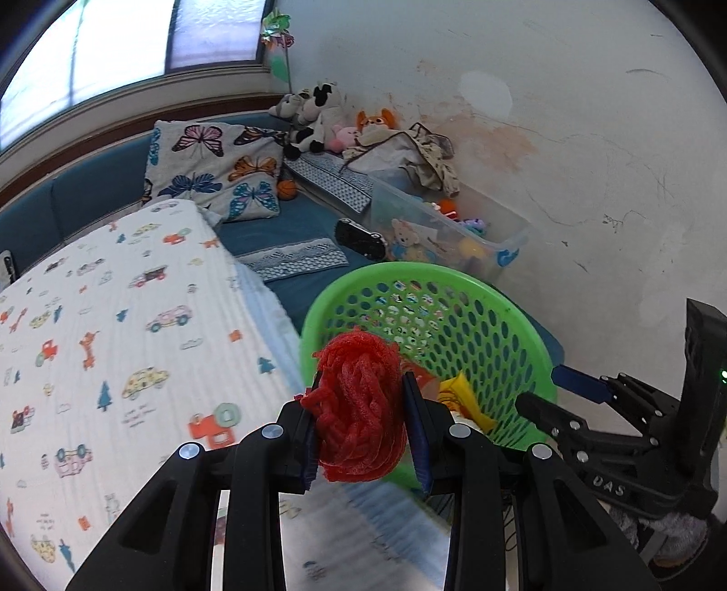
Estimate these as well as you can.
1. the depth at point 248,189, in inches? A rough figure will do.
37 in
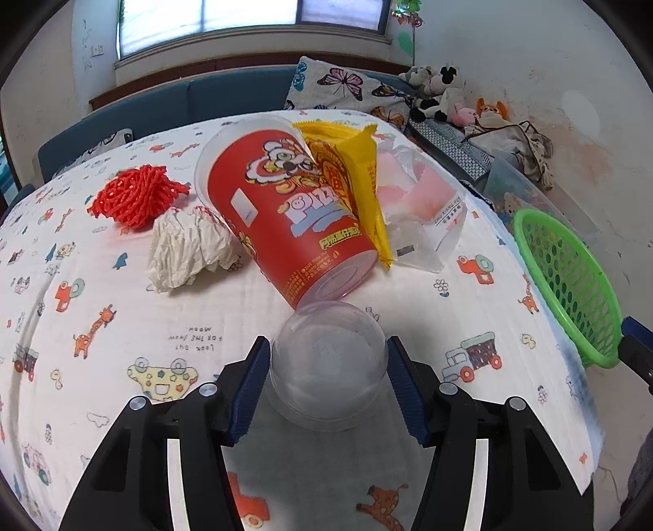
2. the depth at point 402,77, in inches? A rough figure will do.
39 in
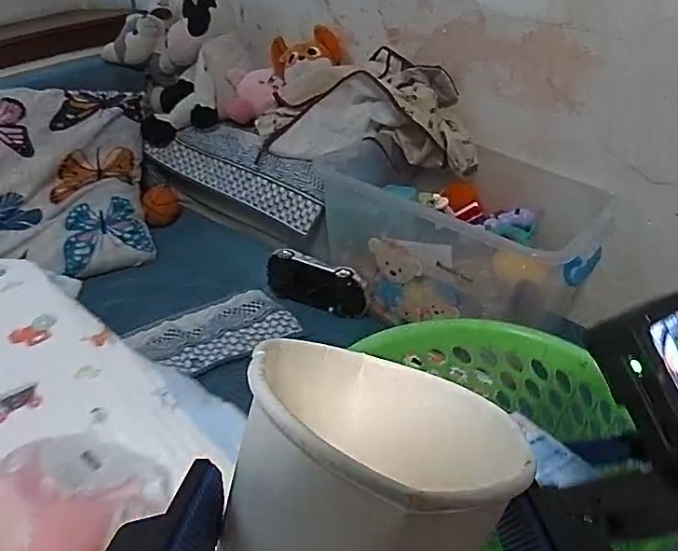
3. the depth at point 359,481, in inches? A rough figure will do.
4 in
